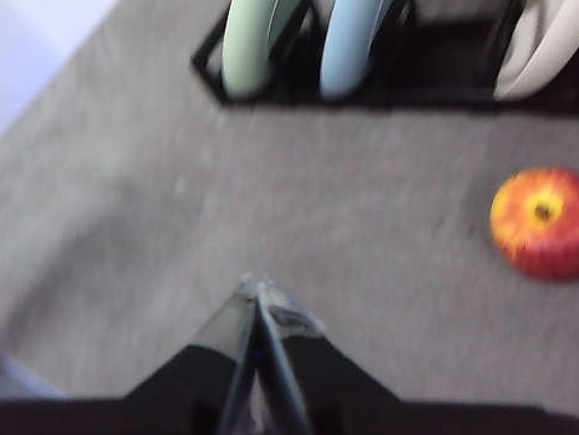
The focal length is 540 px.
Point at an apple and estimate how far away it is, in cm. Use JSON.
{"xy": [551, 216], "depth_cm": 33.5}
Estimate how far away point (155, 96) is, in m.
0.768
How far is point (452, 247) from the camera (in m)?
0.419
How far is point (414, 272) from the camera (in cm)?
42.2
